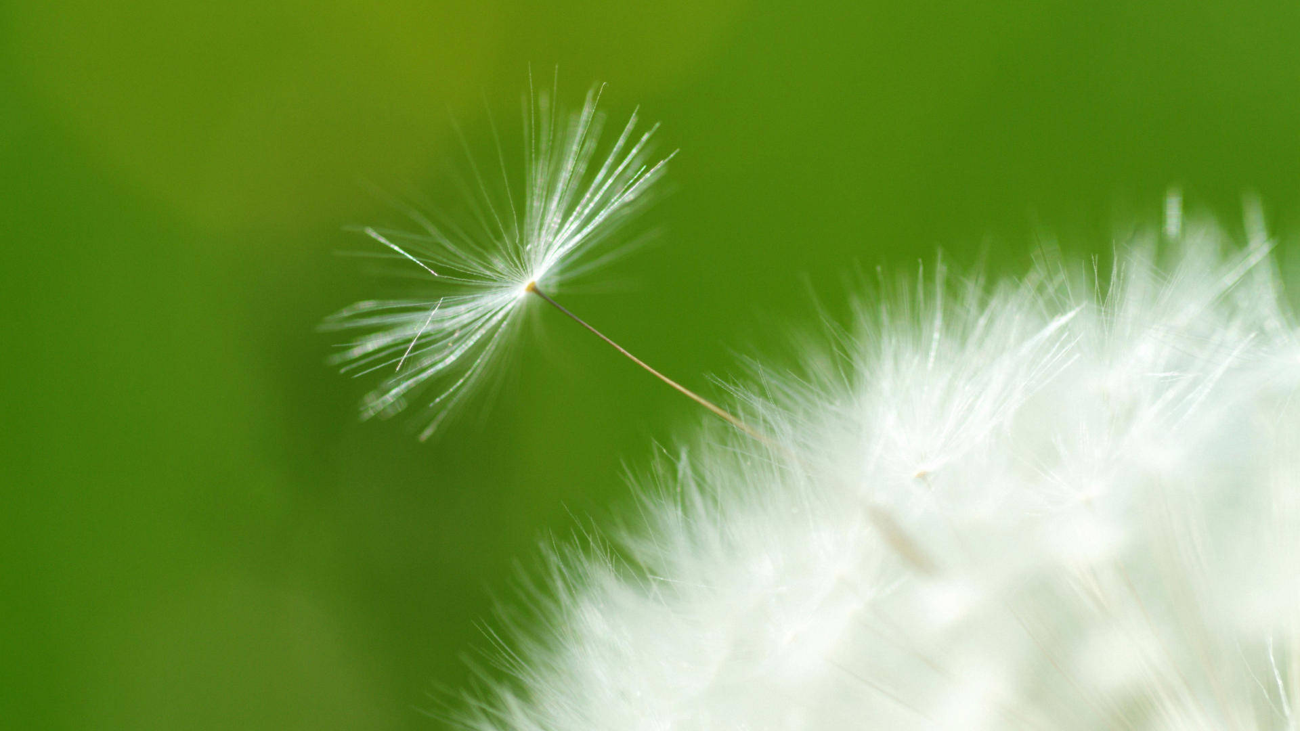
So how long's the thin brown stem at [875, 513] in centimetres?
1.1
Please work out how wide the dandelion seed at [502, 259] is. Measure in centimetres.
1.0
From the camera, how far is the dandelion seed at [502, 259] in centimetres?
4.1
